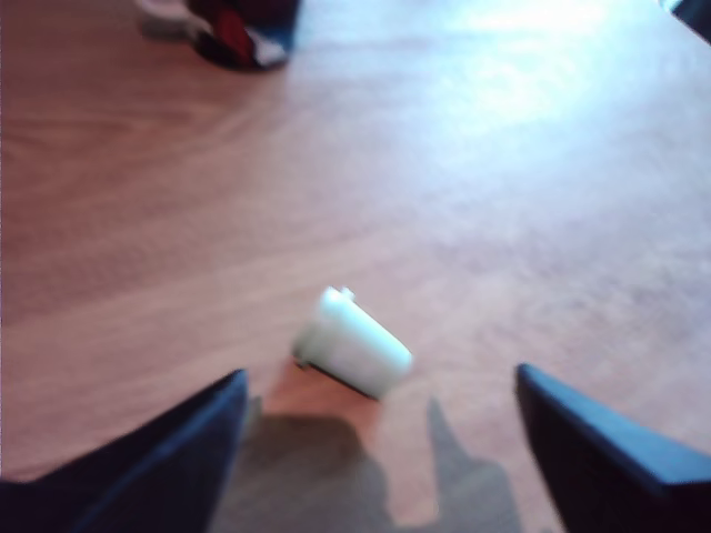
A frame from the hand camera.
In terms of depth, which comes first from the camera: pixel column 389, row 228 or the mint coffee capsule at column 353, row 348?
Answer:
mint coffee capsule at column 353, row 348
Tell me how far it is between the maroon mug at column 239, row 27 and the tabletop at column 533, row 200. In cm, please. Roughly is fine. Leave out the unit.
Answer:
21
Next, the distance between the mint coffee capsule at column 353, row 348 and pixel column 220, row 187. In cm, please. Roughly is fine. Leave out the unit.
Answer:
12
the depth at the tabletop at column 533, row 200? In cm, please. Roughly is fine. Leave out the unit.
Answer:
31
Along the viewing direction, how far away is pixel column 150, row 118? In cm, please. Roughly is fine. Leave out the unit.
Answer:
28
